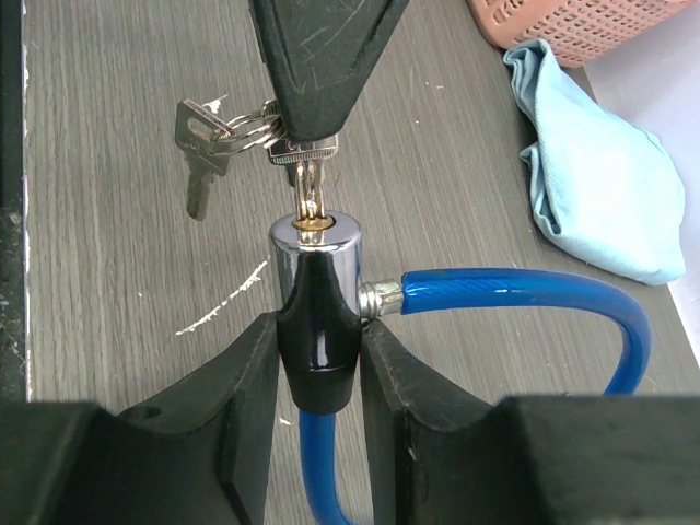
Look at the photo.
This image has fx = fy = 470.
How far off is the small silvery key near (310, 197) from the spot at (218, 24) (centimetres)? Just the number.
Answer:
25.0
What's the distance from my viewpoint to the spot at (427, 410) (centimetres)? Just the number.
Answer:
7.4
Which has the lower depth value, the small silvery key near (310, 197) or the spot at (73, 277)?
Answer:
small silvery key near (310, 197)
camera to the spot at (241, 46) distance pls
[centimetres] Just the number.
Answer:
31.6
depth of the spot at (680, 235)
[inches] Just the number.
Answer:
25.0
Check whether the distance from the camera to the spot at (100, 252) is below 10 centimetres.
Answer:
no
